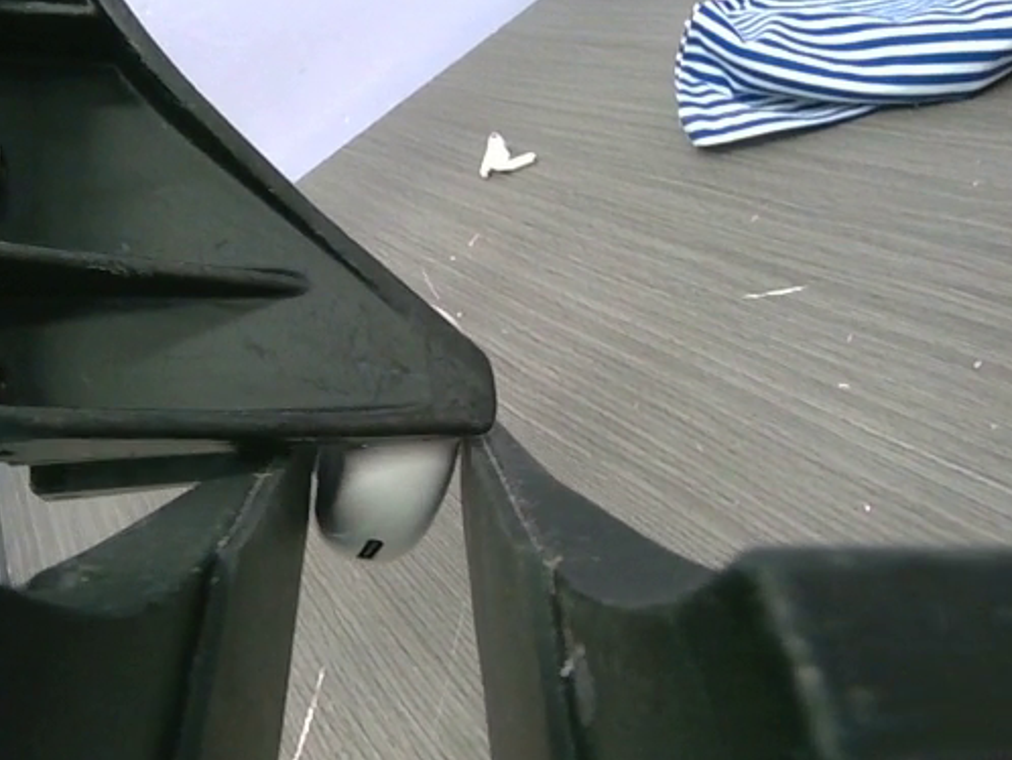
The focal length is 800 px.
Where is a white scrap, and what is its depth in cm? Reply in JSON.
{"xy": [498, 161], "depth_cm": 52.8}
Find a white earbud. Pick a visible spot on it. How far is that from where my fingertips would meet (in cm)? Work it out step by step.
Where the fingertips would meet: pixel (383, 430), depth: about 14.9 cm
White earbud: pixel (381, 492), depth: about 12.8 cm
Forward = object depth - fingertip depth = 12.8 - 14.9 = -2.1 cm
Right of the fingertips: about 0.0 cm
Down from the fingertips: about 0.7 cm
Distance = sqrt(forward^2 + right^2 + down^2) = sqrt((-2.1)^2 + 0.0^2 + 0.7^2) = 2.2 cm
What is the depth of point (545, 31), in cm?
66.4
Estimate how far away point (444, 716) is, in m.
0.275
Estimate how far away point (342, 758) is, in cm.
28.0
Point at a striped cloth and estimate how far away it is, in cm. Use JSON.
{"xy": [905, 11], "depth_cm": 40.3}
